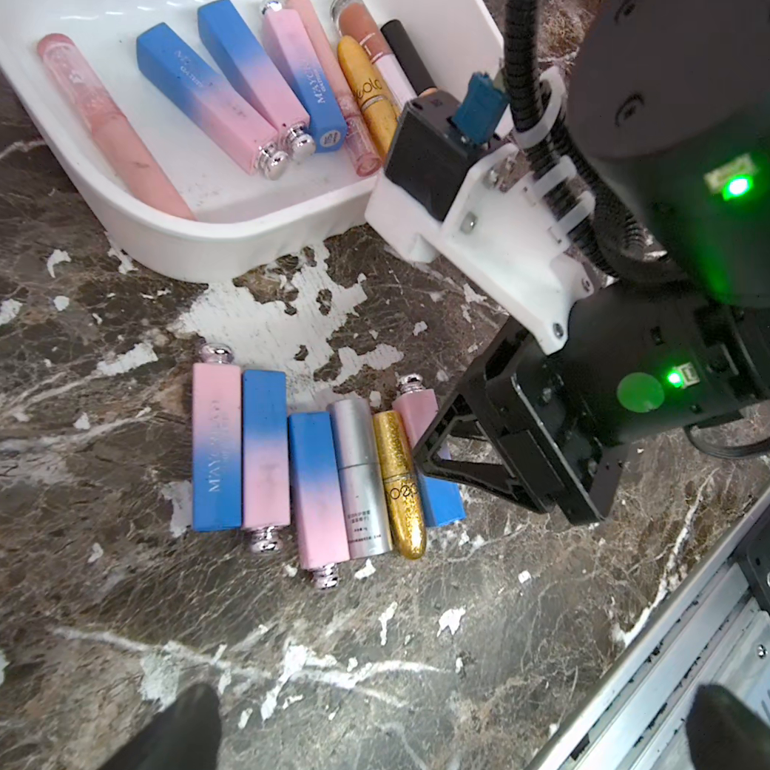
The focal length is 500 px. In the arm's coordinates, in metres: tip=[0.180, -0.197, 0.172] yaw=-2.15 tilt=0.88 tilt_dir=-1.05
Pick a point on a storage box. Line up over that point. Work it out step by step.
Storage box: pixel (224, 237)
Spot straight below the gripper: (284, 635)
Offset right in the image ≈ -0.049 m
Offset up in the image ≈ 0.142 m
Image right, in the arm's axes = (cos(yaw), sin(yaw)) = (cos(-2.15), sin(-2.15)) = (-0.547, -0.837)
Image up, in the arm's axes = (-sin(yaw), cos(yaw)) = (0.837, -0.547)
Move = offset right · image right + offset up · image up = -0.049 · (-0.547, -0.837) + 0.142 · (0.837, -0.547) = (0.146, -0.037) m
Goal = tip + move = (0.180, -0.197) + (0.146, -0.037) = (0.326, -0.234) m
Distance to move = √(0.146² + (-0.037)²) = 0.151 m
Lined up to begin with (within 0.02 m)? 0.151 ≥ 0.02, so no
